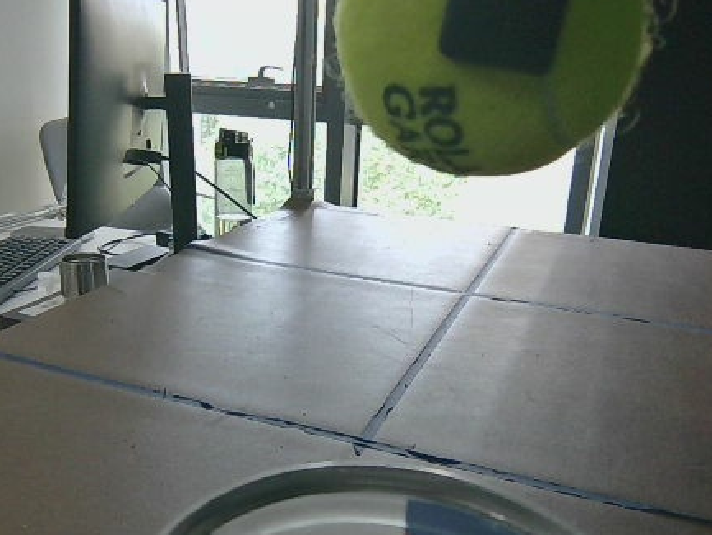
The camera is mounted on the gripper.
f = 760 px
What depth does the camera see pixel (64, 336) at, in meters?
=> around 0.745 meters
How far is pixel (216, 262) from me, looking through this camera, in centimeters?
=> around 102.2 centimeters
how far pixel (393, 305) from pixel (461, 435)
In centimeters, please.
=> around 31.2 centimeters
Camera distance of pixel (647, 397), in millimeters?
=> around 686 millimeters
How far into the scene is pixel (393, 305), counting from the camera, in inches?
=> around 35.2 inches
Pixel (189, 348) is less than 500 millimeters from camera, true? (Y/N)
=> N
